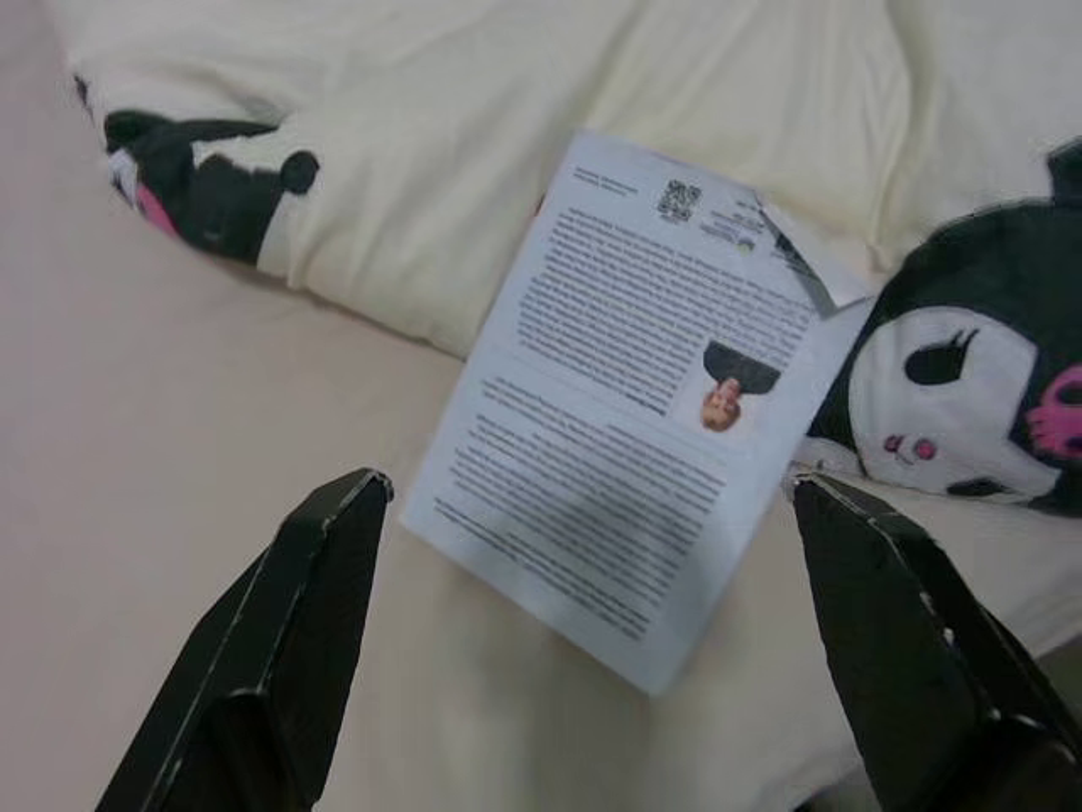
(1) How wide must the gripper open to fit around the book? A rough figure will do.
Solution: 14 cm
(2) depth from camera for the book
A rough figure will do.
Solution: 29 cm
